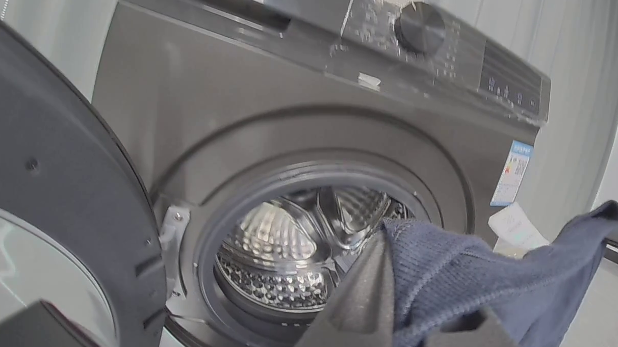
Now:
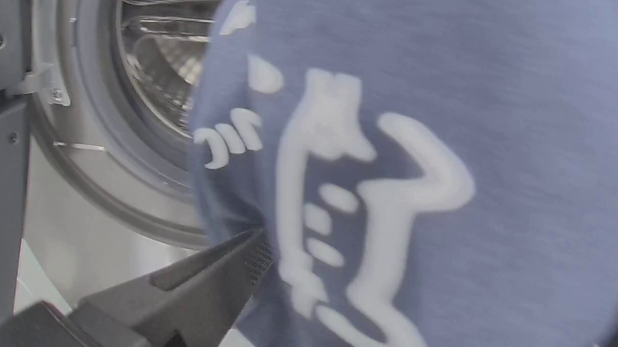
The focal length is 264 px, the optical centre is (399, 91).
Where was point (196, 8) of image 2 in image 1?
hidden
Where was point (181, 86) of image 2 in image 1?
[238, 237]
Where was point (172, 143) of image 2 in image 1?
[248, 312]
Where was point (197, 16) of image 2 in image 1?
hidden
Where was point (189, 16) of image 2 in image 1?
hidden
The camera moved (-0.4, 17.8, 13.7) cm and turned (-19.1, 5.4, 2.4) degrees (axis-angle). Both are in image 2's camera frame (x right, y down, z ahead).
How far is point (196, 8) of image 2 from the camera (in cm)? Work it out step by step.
In image 1: hidden, so can't triangulate
Depth ≈ 37.5 cm
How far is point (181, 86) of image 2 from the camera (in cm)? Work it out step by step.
In image 1: (238, 237)
Lens distortion: too large to triangulate
Depth ≈ 39.2 cm
